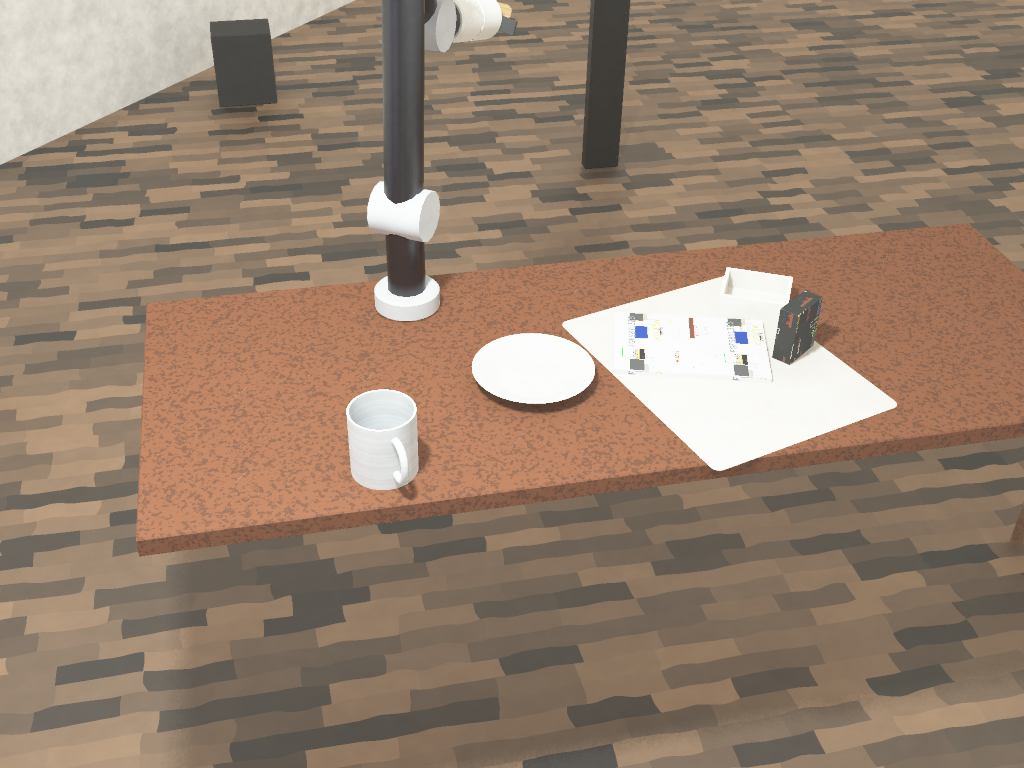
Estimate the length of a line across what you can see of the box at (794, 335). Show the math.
Physical span ≈ 11.4 cm
Edge pixels: (789, 364), (804, 290)
Span in pixels = sqrt((804 - 789)^2 + (364 - 290)^2) = 76 px
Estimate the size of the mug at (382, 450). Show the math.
Physical span ≈ 13.1 cm
Edge pixels: (380, 390), (384, 489)
Span in pixels = sqrt((384 - 380)^2 + (489 - 390)^2) = 99 px
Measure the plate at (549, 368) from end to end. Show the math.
Physical span ≈ 17.9 cm
Edge pixels: (472, 368), (594, 368)
Span in pixels = 594 - 472 = 122 px
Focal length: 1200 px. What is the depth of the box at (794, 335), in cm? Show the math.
Distance from the camera = focal length * physical span / span in pixels = 1200 * 11.4 / 76 = 180.0 cm
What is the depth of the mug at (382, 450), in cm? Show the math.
Distance from the camera = focal length * physical span / span in pixels = 1200 * 13.1 / 99 = 158.8 cm
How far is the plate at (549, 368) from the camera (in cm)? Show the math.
Distance from the camera = focal length * physical span / span in pixels = 1200 * 17.9 / 122 = 176.1 cm
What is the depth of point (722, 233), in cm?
373.0
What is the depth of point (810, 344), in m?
1.842
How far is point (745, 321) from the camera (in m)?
1.890
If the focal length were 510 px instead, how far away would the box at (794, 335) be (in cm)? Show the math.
Distance from the camera = focal length * physical span / span in pixels = 510 * 11.4 / 76 = 76.5 cm
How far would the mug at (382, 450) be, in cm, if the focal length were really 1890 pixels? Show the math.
Distance from the camera = focal length * physical span / span in pixels = 1890 * 13.1 / 99 = 250.1 cm
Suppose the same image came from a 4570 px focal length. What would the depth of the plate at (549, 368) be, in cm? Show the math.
Distance from the camera = focal length * physical span / span in pixels = 4570 * 17.9 / 122 = 670.5 cm
